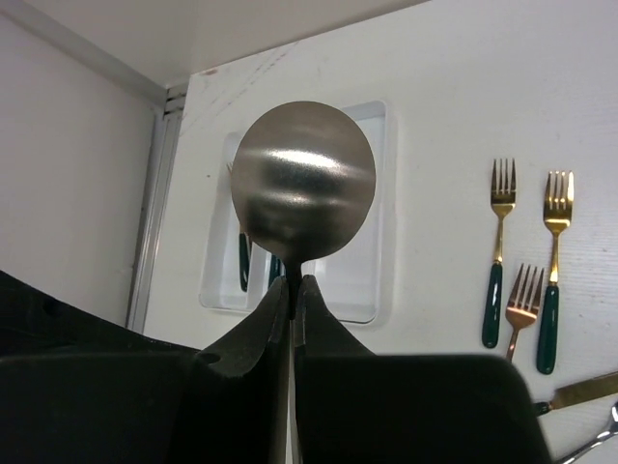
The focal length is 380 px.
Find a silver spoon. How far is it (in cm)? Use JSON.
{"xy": [303, 173], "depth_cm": 11.7}
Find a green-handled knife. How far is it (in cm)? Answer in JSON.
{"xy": [603, 386], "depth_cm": 32.4}
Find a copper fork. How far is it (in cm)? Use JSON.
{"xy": [522, 306], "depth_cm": 36.5}
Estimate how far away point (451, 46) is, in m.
0.463
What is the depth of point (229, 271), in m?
0.565
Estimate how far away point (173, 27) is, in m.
0.598
